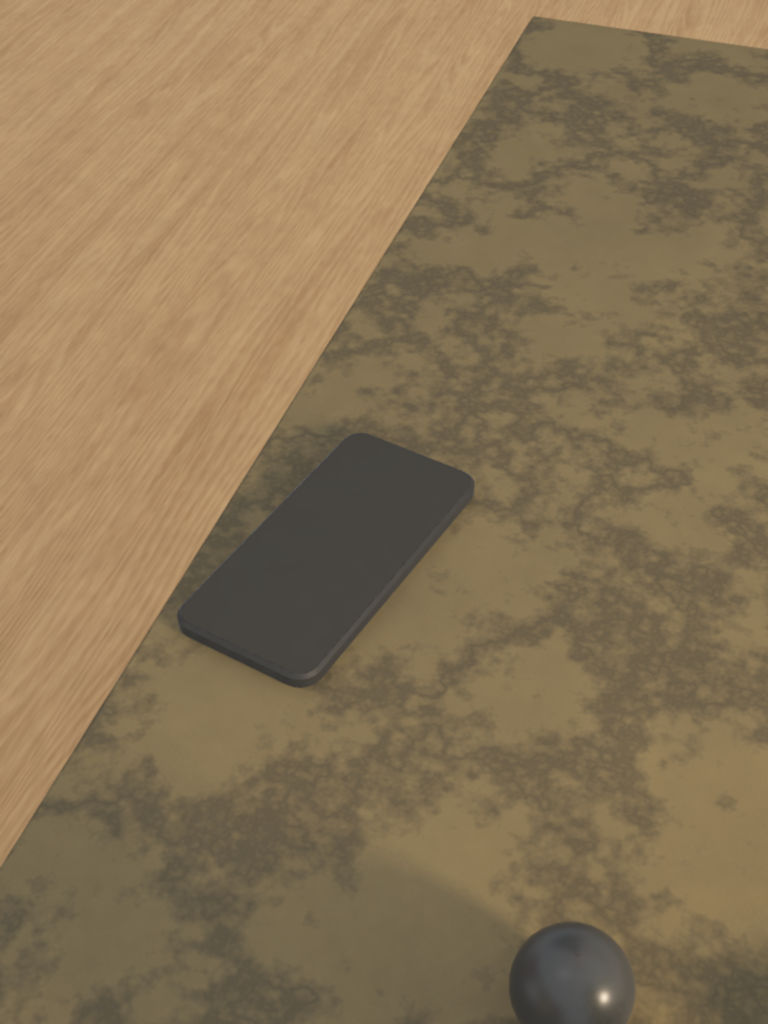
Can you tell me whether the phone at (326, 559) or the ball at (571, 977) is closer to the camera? the ball
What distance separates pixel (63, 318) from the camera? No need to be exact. 229 centimeters
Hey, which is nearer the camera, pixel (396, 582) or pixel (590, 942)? pixel (590, 942)
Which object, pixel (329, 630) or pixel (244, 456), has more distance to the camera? pixel (244, 456)
